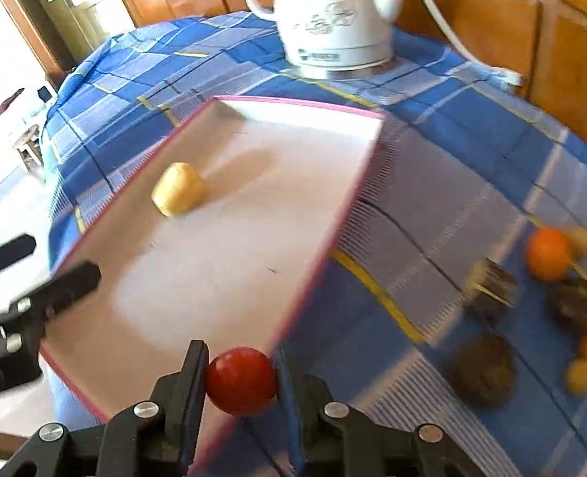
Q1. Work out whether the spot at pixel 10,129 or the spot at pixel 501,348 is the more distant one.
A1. The spot at pixel 10,129

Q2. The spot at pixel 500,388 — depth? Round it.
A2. Approximately 13 cm

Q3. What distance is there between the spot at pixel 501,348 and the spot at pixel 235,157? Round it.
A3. Approximately 26 cm

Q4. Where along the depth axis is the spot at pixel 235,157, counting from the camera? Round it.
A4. Approximately 29 cm

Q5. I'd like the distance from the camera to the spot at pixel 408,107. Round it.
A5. Approximately 30 cm

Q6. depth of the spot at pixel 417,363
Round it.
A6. Approximately 17 cm

